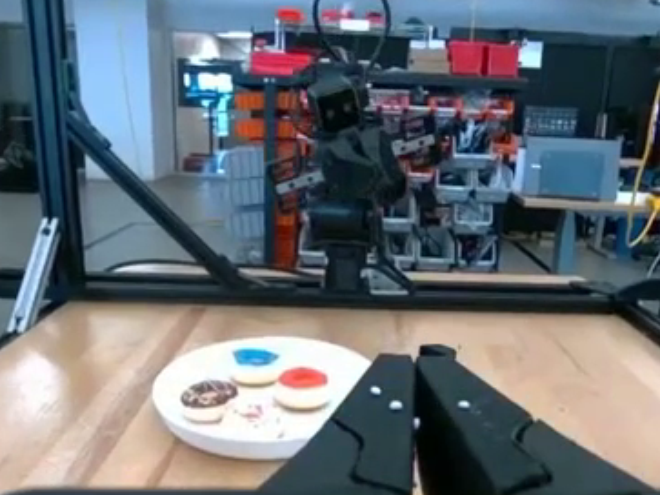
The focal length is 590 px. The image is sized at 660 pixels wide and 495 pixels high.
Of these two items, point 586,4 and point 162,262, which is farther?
point 586,4

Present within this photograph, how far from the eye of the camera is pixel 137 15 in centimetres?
481.6

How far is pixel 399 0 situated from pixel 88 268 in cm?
433.1

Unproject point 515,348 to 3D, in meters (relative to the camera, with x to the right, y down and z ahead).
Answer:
(0.203, 0.111, 0.634)

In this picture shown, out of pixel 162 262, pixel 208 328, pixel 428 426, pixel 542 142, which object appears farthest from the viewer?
pixel 542 142

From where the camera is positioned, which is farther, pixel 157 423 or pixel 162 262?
pixel 162 262

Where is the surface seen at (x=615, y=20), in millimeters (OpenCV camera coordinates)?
(2219, -1757, 4521)

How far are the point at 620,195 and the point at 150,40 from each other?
12.897 feet

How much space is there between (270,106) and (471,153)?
2.766 feet

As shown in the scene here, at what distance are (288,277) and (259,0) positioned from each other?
4.484m

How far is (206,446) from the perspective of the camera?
43.0cm

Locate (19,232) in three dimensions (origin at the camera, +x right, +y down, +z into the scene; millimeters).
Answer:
(-1796, -86, 3466)

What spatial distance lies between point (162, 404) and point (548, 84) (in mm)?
3546

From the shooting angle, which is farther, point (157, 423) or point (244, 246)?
point (244, 246)

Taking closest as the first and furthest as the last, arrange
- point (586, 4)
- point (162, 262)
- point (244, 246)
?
point (162, 262) → point (244, 246) → point (586, 4)

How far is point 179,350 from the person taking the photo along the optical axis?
0.615m

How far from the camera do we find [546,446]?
6.6 cm

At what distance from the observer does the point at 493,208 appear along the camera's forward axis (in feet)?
7.376

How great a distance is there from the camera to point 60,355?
59.8 cm

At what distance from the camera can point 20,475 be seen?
40.3 cm

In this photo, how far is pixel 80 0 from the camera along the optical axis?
4.840 m

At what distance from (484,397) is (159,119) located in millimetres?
5128

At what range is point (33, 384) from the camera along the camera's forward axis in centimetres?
53.5
